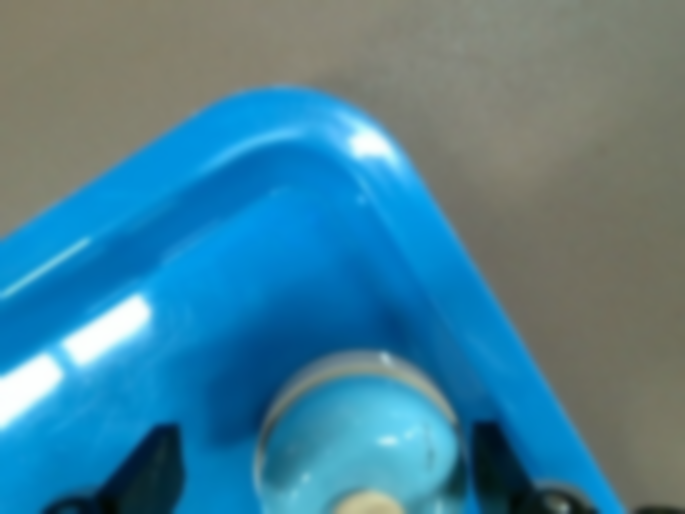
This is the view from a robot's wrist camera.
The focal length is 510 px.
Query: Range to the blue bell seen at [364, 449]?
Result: 12.8 centimetres
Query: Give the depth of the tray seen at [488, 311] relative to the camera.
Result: 12.9 centimetres
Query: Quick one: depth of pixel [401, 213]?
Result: 12.6 centimetres
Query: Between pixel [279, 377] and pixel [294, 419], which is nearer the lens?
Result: pixel [294, 419]
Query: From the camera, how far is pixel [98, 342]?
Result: 15.9 centimetres
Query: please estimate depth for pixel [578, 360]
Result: 16.5 centimetres
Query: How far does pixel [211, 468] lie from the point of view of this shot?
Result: 16.4 centimetres
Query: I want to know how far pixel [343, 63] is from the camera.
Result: 15.4 centimetres
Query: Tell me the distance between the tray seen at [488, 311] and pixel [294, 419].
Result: 5.8 centimetres
